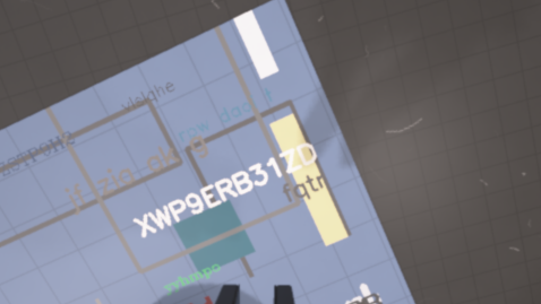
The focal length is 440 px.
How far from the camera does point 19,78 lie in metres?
0.220

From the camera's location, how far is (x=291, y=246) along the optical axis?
236mm

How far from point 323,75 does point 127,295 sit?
0.159m

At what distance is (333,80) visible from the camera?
219 millimetres

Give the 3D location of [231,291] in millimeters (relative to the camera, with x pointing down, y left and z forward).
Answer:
(52, 15, 165)

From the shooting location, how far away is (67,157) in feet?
0.743

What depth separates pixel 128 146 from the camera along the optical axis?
0.225 metres

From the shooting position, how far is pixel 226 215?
232 mm

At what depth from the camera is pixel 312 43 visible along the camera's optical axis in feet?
0.707

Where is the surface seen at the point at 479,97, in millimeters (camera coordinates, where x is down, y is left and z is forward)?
(-27, -105, 220)

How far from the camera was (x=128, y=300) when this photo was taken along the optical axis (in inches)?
9.56

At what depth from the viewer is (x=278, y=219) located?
23.3cm

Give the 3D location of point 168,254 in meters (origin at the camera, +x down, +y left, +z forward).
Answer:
(0.056, 0.055, 0.237)
